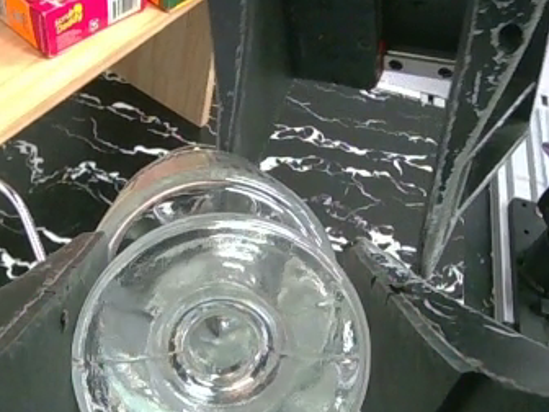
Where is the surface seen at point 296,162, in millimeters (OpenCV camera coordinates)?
(25, -52, 754)

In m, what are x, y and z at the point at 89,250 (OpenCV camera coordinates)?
(-0.037, 0.009, 0.127)

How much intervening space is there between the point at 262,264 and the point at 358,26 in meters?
0.146

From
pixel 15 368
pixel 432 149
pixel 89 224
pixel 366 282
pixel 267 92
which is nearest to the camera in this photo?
pixel 15 368

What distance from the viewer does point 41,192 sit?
663 millimetres

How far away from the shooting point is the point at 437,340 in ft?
0.290

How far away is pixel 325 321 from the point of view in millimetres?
125

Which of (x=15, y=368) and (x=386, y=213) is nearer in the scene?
(x=15, y=368)

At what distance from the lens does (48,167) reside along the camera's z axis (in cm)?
68.4

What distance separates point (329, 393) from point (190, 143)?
0.636 meters

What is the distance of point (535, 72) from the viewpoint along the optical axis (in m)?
0.223

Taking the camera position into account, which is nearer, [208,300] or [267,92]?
[208,300]

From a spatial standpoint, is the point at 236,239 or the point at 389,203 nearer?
the point at 236,239

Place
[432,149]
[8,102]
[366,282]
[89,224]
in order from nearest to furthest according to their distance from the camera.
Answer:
[366,282] → [8,102] → [89,224] → [432,149]

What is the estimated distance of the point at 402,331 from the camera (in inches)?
3.88

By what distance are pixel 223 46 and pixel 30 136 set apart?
543mm

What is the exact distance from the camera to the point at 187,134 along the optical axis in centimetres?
74.9

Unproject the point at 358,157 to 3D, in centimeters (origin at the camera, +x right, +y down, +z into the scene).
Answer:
(10.1, -5.9, 77.8)

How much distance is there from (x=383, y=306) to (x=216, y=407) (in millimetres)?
38

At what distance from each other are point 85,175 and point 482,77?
55.9 cm

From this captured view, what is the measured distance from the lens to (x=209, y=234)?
12.6cm

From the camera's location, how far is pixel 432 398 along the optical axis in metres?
0.085

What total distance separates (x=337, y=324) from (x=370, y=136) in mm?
695
